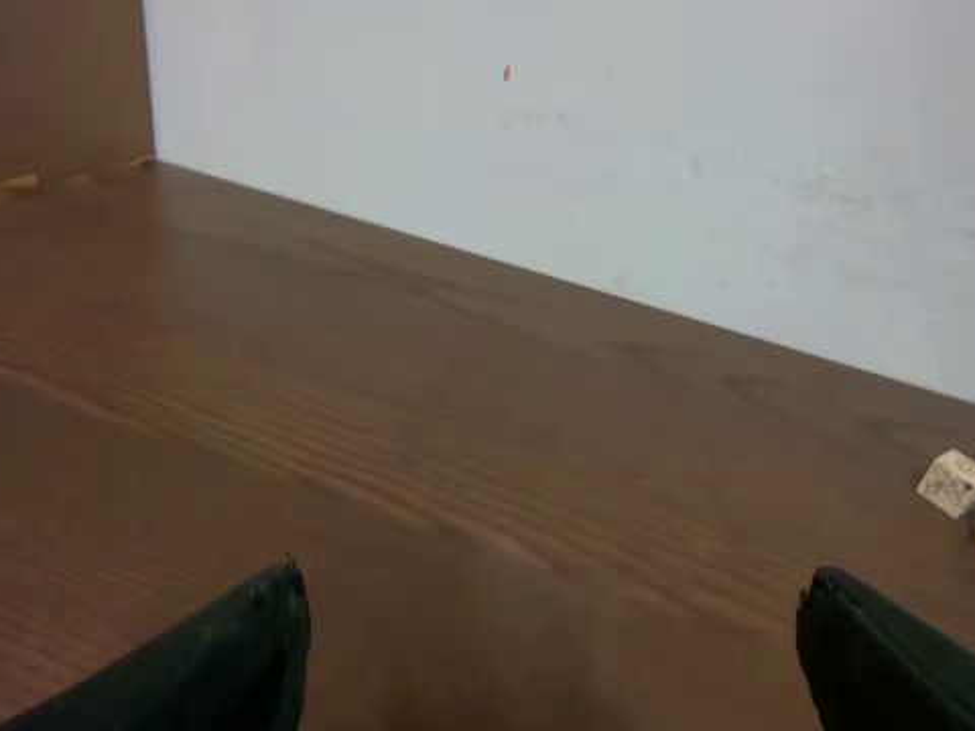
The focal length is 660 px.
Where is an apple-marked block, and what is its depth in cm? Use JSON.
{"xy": [955, 480], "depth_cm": 42.9}
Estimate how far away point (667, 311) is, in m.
0.62
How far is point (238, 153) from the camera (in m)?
0.65
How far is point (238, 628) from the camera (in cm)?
7.5
